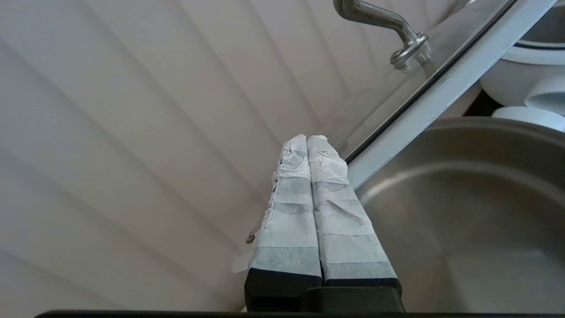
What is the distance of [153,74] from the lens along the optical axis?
307 mm

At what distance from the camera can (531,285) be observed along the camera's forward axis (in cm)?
29.8

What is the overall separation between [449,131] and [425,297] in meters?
0.201

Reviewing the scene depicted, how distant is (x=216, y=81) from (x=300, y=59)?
0.132 m

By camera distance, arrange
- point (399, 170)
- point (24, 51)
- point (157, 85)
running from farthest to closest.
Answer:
point (399, 170) → point (157, 85) → point (24, 51)

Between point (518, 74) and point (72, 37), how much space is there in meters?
0.536

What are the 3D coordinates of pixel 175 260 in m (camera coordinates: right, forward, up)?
(-0.149, 0.401, -0.136)

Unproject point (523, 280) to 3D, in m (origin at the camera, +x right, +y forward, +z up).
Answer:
(0.256, 0.304, -0.125)

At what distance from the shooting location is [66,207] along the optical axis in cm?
30.3

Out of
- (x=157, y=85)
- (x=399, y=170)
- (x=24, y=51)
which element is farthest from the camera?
(x=399, y=170)

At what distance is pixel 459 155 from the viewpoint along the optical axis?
1.194 feet

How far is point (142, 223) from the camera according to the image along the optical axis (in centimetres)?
35.7

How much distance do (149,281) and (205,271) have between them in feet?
0.265

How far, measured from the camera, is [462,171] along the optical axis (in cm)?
36.7

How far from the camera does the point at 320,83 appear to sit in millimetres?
455

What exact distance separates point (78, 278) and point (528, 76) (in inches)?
24.73

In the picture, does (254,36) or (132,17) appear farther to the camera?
(254,36)

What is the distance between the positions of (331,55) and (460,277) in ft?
1.135

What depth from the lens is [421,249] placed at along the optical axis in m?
0.372

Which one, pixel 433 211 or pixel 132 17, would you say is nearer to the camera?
pixel 132 17

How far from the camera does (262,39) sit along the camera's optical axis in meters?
0.367

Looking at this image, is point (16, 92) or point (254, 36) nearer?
point (16, 92)

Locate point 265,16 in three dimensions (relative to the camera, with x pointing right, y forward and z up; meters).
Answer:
(-0.022, 0.356, 0.181)
